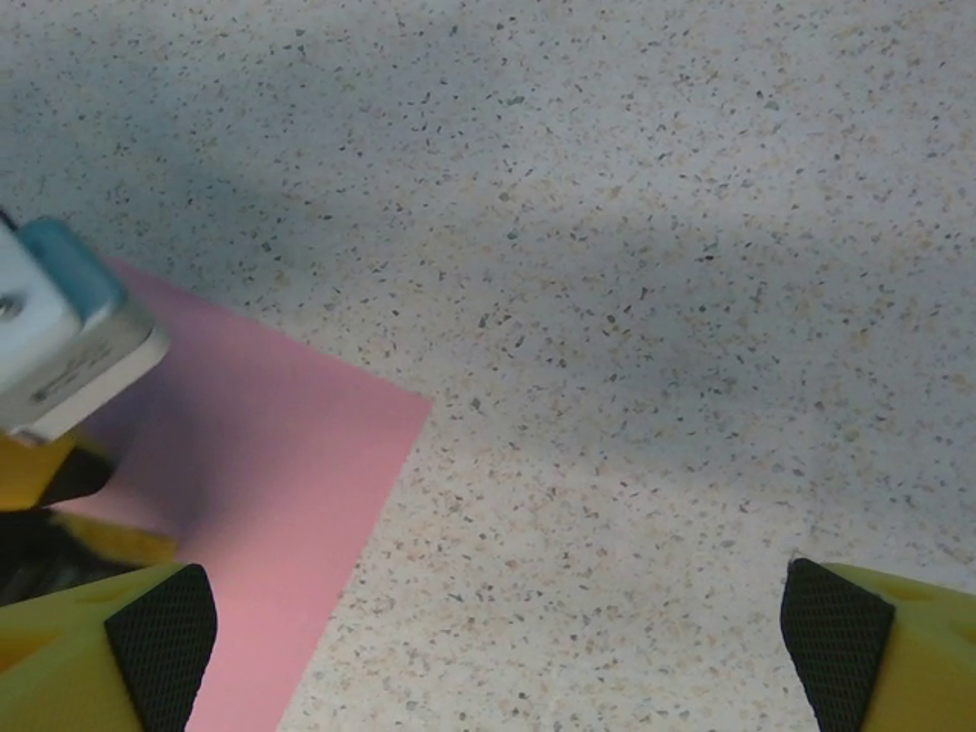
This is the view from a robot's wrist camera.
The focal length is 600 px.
Q1. Say whether the pink paper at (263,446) is left of the gripper. (yes/no)
A1. Yes

Q2. Along the gripper's forward direction, how far do the fingertips have left to the pink paper?
A2. About 0.124 metres

